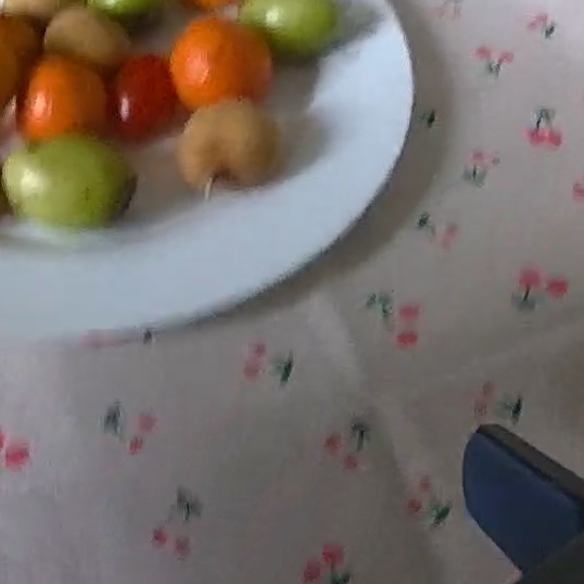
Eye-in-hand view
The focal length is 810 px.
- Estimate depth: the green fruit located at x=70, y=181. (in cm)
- Approximately 21.5 centimeters.
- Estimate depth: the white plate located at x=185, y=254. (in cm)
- Approximately 22.2 centimeters.
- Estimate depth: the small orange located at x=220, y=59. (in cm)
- Approximately 23.7 centimeters.
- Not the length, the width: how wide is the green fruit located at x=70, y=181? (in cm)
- Approximately 2.6 centimeters.
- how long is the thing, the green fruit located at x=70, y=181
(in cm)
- Approximately 3.7 centimeters.
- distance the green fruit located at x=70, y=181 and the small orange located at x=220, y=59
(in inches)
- Approximately 2.4 inches.
